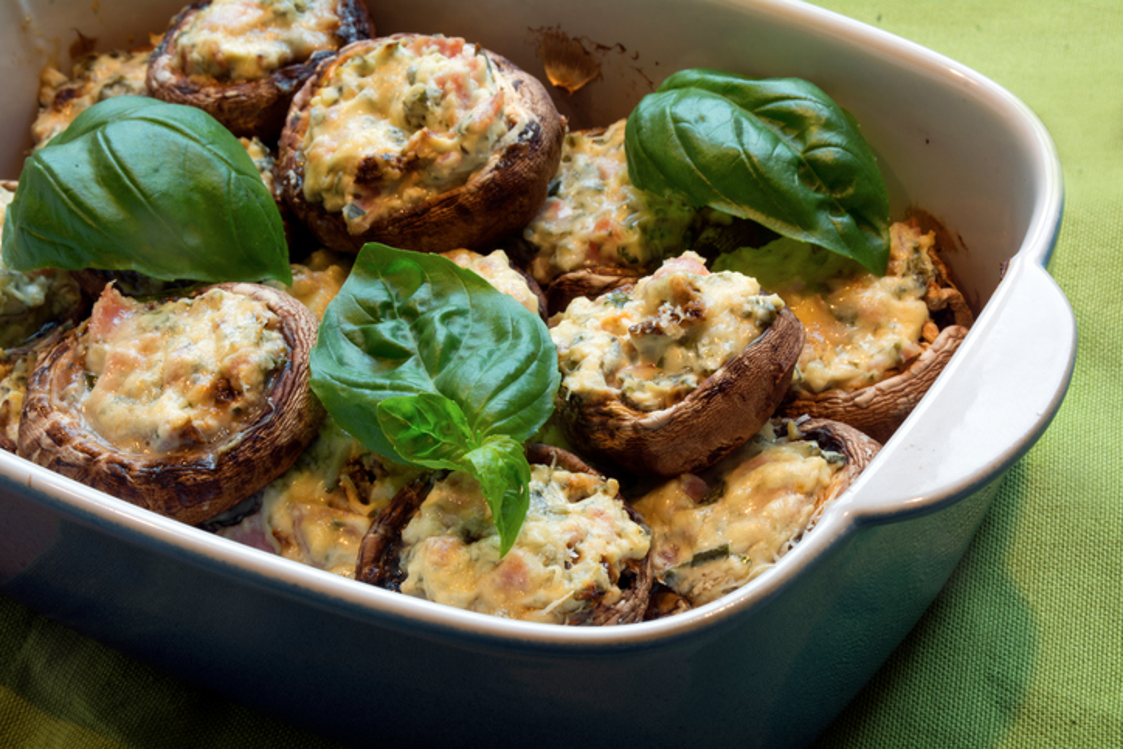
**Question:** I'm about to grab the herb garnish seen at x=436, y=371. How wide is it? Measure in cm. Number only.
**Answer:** 4.6

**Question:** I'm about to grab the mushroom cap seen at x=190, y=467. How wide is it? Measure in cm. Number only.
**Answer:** 5.4

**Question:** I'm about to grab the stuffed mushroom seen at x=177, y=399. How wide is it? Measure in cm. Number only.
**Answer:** 5.3

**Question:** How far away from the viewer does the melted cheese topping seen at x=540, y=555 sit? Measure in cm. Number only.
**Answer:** 24.5

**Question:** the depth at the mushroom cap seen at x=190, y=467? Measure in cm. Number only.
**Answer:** 26.4

